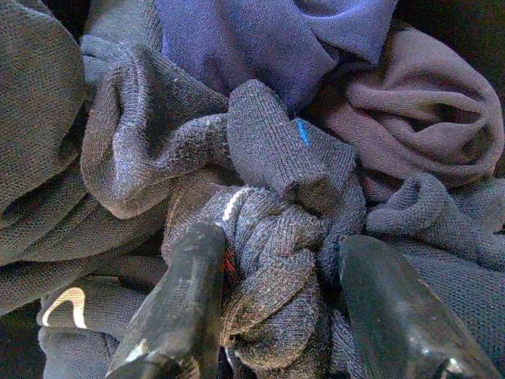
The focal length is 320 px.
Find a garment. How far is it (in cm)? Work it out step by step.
Location: (421, 114)
Opposite edges: (359, 157), (480, 75)
Span in pixels = √((480 − 359)² + (157 − 75)²) = 146 px
Real span ≈ 4.8 cm
Distance = focal length × real span ÷ span in pixels = 320 × 4.8 ÷ 146 = 10.5 cm
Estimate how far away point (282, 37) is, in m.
0.106
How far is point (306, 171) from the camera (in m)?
0.093
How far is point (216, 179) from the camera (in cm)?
11.2
